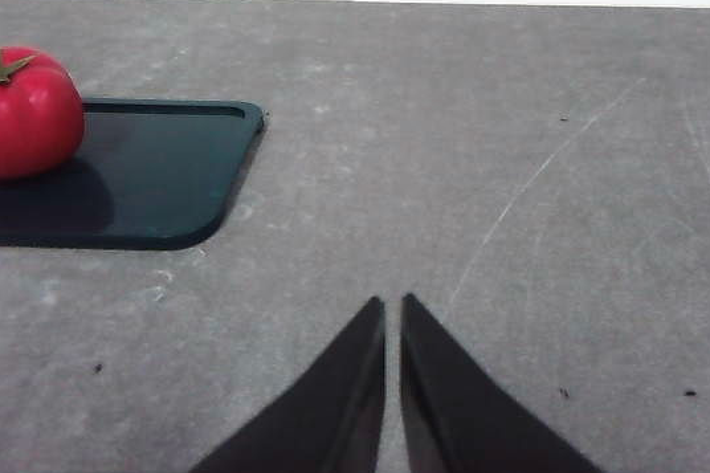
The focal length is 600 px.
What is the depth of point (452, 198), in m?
0.36
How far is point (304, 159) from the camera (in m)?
0.40
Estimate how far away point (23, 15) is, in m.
0.62
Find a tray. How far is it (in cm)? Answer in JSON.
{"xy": [147, 180], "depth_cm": 36.5}
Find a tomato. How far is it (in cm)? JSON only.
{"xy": [17, 101], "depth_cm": 33.1}
